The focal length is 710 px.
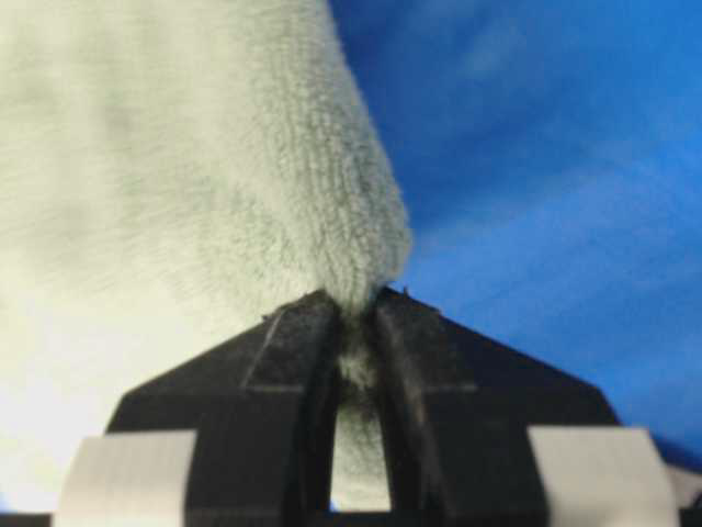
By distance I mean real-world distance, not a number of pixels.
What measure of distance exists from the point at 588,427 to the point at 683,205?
259 mm

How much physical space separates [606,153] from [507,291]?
0.238 ft

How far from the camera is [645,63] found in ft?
0.965

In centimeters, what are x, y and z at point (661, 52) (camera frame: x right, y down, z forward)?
(12.9, -9.1, 29.2)

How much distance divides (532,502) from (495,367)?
2.4cm

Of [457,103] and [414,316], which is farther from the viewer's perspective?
[457,103]

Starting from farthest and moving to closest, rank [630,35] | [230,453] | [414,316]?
1. [630,35]
2. [414,316]
3. [230,453]

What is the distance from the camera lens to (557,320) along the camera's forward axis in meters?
0.320

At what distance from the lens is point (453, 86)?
30.1 cm

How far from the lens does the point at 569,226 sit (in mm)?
311

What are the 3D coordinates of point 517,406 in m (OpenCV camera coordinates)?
(0.020, 0.016, 0.086)

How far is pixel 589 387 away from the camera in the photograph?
0.300ft

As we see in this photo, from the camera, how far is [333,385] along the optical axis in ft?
0.435

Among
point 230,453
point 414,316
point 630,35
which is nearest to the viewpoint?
point 230,453

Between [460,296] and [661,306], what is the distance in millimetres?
90

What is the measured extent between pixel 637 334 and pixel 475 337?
235mm

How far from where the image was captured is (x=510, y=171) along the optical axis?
0.308 metres

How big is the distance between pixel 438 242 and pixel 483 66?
77 mm

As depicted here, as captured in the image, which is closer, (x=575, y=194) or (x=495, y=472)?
(x=495, y=472)

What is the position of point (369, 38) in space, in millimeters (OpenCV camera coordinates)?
(9, -98, 296)

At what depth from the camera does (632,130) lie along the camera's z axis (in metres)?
0.302

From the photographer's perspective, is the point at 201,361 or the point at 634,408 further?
the point at 634,408

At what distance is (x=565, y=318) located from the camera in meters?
0.319
